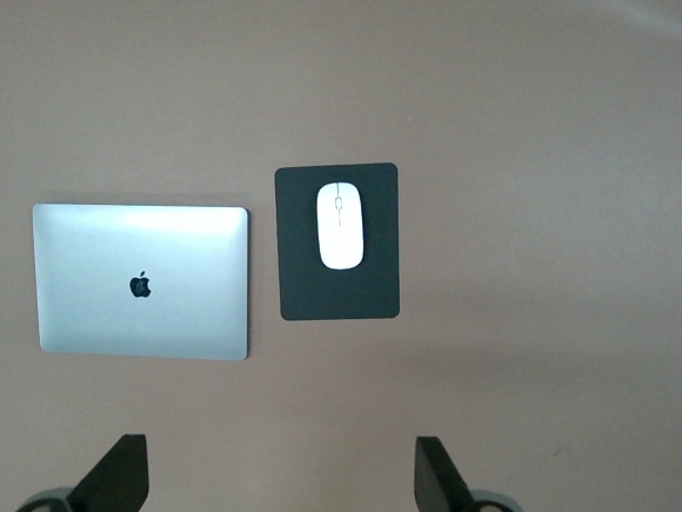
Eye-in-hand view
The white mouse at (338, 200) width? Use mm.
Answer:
58 mm
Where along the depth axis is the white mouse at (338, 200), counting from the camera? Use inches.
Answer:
23 in
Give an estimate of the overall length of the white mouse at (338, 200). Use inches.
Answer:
4 in
